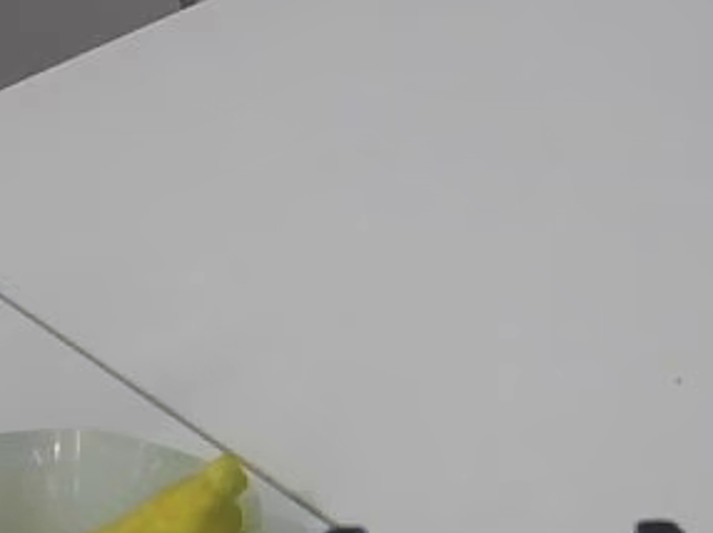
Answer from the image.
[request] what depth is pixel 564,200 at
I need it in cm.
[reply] approx. 69.6 cm
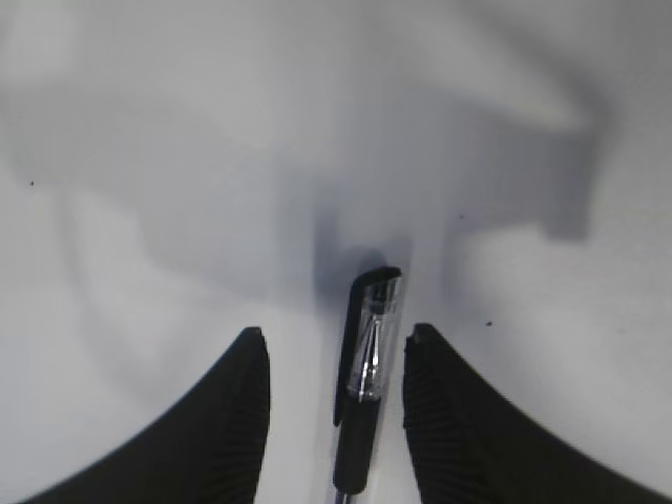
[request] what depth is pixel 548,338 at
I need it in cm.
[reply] approx. 13.9 cm
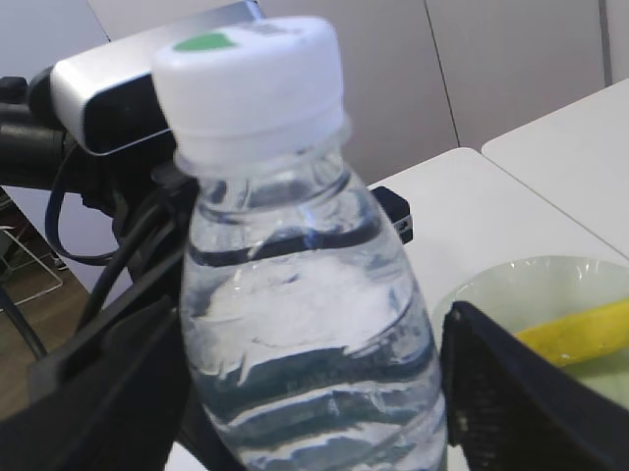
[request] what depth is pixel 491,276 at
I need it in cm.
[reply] approx. 48.3 cm
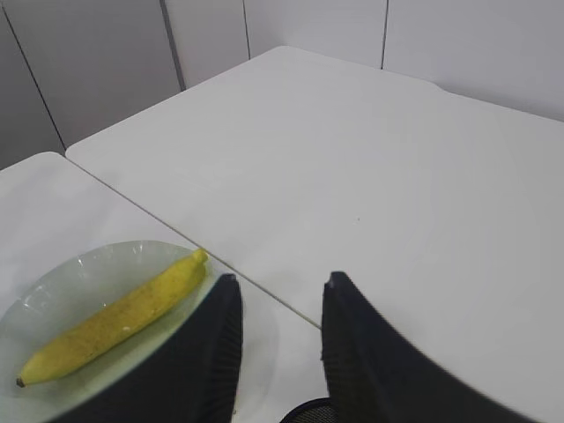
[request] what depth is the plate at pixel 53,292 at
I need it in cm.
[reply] approx. 45.2 cm
